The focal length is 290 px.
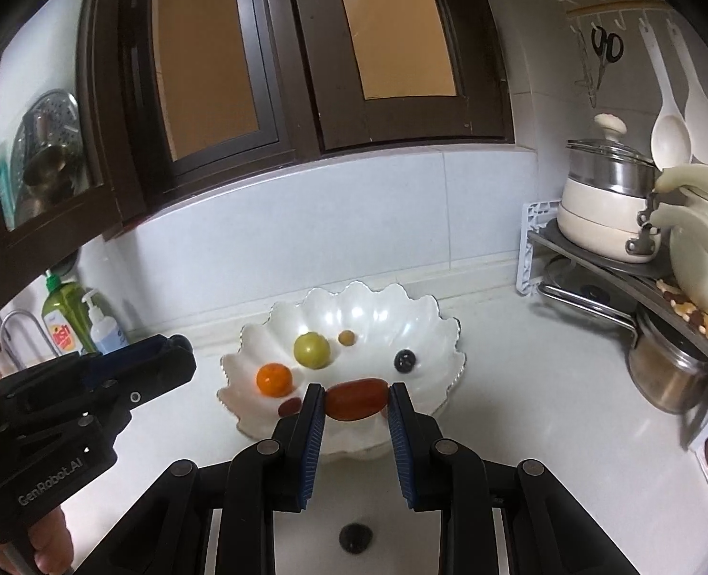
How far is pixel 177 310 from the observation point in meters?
0.461

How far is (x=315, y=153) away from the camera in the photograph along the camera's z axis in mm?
439

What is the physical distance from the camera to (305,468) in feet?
0.231

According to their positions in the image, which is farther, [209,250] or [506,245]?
[506,245]

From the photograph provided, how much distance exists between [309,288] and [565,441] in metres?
0.421

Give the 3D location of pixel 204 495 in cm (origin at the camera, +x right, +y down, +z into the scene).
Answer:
(-4.1, 5.5, 5.7)

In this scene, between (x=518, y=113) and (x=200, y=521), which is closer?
(x=200, y=521)

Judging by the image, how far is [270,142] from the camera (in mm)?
490

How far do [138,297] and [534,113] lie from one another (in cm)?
77.3

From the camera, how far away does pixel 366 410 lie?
11.2 centimetres

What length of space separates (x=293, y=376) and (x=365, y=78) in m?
0.473

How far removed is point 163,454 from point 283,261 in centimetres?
33.6

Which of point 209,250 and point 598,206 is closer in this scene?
point 598,206

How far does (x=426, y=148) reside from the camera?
419mm

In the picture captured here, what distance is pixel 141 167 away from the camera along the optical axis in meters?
0.453

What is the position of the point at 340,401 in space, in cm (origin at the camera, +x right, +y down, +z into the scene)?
(-0.5, 4.6, 11.2)

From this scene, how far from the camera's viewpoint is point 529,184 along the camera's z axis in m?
0.425
